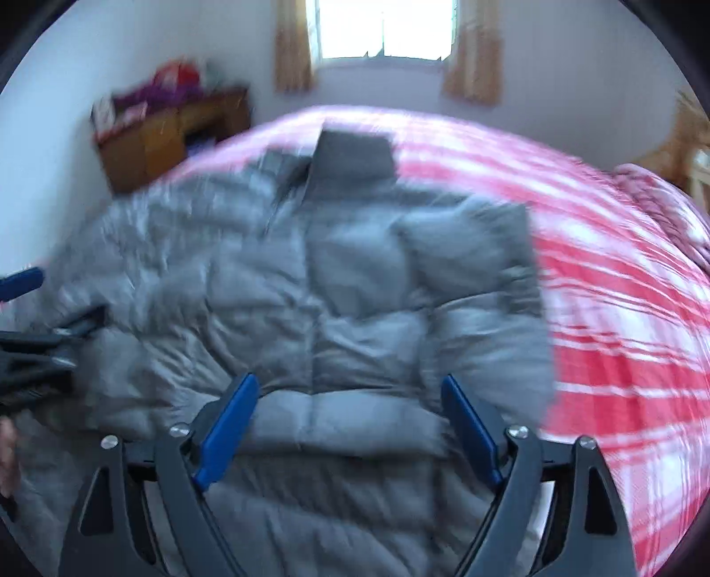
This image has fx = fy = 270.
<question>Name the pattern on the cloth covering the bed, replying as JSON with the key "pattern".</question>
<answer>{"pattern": "plaid"}</answer>
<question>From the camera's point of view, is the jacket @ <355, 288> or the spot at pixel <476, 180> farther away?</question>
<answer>the spot at pixel <476, 180></answer>
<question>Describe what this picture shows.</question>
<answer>A grey quilted garment is spread out on a bed with a red and white cover, with black and blue gripper jaws in front of it and a window and a wooden desk behind.</answer>
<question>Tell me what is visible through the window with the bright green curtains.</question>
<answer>The curtains are beige, and only bright light shows.</answer>
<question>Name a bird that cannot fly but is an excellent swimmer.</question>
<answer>A penguin cannot fly but swims very well.</answer>
